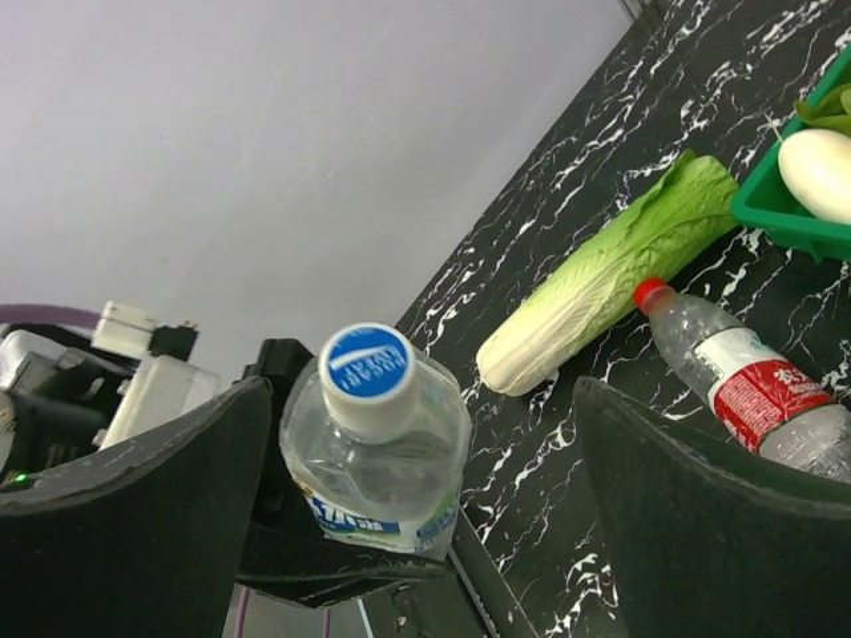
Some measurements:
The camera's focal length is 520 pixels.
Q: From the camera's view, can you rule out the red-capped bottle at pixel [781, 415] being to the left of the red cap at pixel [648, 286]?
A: yes
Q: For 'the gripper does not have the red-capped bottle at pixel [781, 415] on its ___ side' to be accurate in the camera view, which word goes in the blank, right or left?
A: left
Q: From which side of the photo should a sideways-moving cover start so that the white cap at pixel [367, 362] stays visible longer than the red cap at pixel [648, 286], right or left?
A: right
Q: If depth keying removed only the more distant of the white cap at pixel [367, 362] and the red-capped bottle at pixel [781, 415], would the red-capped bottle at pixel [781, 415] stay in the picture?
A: no
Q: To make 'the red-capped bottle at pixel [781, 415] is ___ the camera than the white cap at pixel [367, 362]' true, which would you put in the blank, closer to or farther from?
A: farther from
